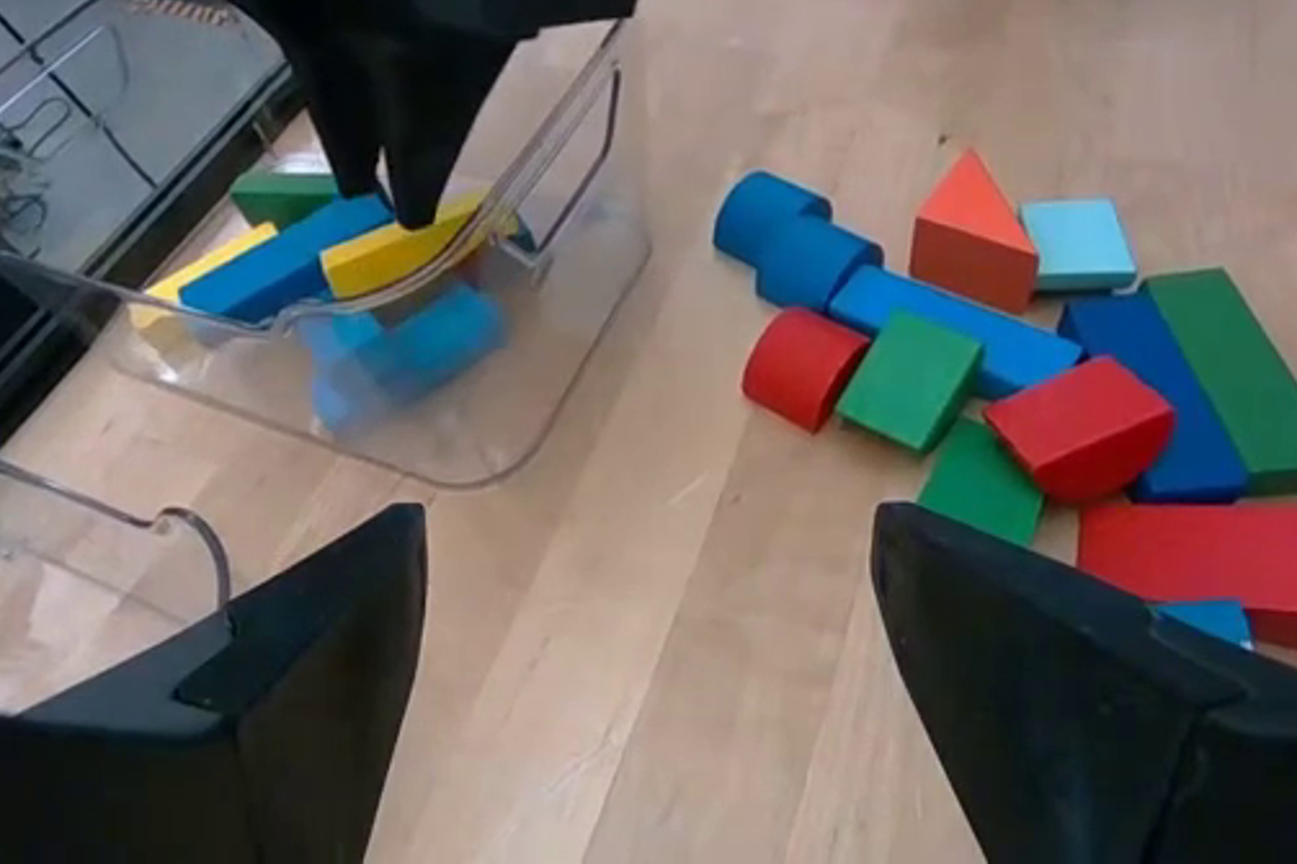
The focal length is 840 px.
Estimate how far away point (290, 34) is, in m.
0.27
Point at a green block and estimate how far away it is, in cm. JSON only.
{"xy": [1295, 460], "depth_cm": 22.0}
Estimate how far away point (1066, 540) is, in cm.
23.6
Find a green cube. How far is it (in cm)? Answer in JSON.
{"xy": [981, 491], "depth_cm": 23.4}
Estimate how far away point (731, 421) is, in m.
0.28
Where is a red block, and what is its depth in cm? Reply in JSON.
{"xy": [1084, 426], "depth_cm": 22.6}
